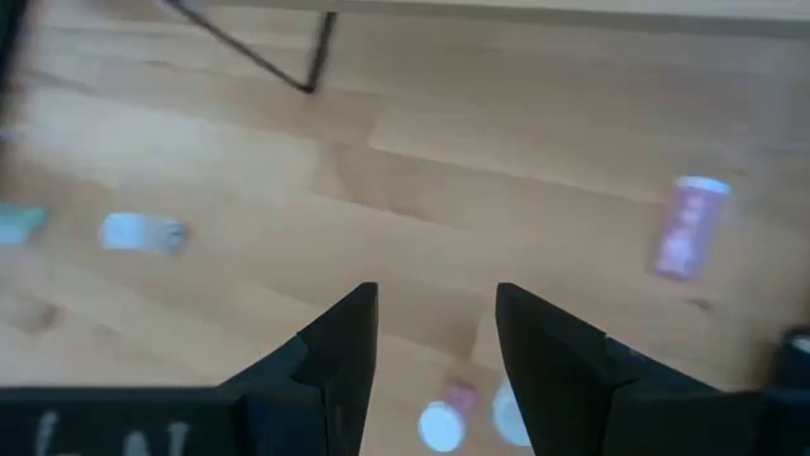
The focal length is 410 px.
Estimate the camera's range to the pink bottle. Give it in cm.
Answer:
25.8
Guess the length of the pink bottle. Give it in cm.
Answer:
6.8
